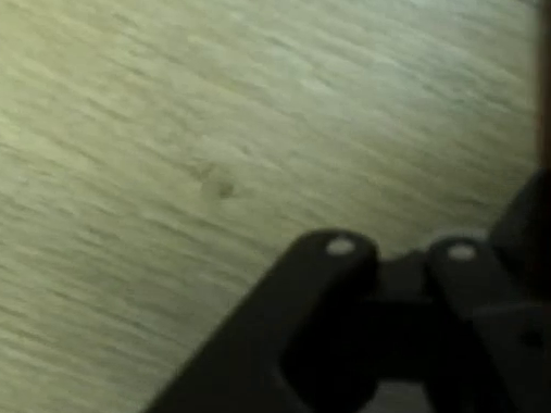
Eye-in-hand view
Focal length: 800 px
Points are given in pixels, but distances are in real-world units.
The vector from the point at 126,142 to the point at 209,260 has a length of 0.03 meters.
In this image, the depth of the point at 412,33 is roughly 0.16 meters.
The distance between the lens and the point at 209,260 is 0.18 meters.
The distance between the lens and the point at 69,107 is 0.17 meters.
